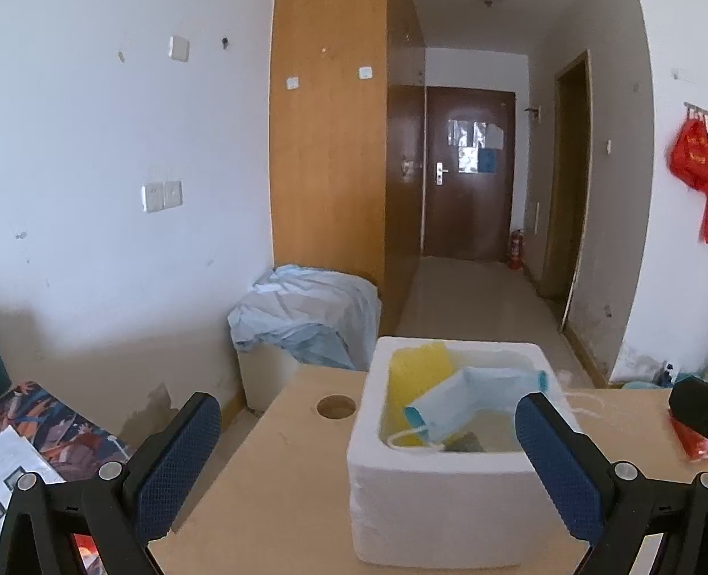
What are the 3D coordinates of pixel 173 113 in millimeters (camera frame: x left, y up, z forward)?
(603, 575, 947)

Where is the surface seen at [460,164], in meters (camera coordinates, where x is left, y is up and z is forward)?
(-1.181, 1.370, 3.616)

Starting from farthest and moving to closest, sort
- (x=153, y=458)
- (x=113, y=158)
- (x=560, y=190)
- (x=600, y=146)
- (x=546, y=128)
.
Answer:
(x=546, y=128), (x=560, y=190), (x=600, y=146), (x=113, y=158), (x=153, y=458)

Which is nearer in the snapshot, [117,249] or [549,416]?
[549,416]

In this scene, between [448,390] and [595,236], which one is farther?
[595,236]

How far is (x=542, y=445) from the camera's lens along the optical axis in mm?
82

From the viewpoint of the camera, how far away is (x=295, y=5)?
130.8 centimetres

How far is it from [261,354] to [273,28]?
1.571 meters

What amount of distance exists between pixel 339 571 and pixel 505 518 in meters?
0.164

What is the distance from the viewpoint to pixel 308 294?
5.013 ft

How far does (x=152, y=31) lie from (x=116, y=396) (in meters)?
1.123

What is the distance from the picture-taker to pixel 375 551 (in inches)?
9.53

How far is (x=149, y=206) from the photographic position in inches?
36.88

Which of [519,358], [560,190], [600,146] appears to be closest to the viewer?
[519,358]

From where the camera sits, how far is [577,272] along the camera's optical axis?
2.020 m

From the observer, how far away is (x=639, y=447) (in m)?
0.335

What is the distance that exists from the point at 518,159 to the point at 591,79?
6.195 feet

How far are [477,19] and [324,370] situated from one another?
327.3cm

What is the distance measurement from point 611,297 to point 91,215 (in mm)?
2220

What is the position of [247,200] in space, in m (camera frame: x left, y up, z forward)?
(0.476, 0.387, 1.479)

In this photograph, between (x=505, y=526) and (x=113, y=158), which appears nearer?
(x=505, y=526)

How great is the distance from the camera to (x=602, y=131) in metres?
1.553

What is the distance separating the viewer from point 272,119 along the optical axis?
154.6cm
